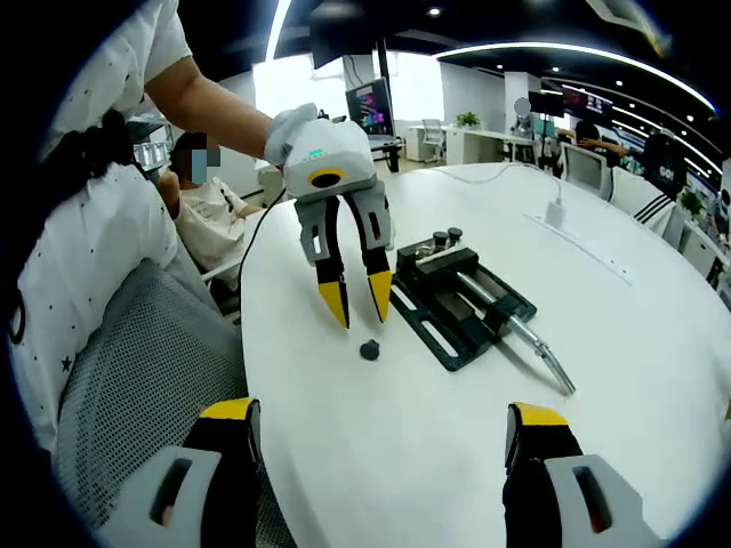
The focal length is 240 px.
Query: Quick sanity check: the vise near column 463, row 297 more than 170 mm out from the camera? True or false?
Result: true
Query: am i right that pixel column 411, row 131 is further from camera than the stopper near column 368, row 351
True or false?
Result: true
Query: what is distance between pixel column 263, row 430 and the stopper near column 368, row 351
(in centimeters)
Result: Estimated: 12.6 cm.
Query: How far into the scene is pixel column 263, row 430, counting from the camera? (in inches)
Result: About 6.8 in.
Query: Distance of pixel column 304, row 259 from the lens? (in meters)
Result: 0.382 m.
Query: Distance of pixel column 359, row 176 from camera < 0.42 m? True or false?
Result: true
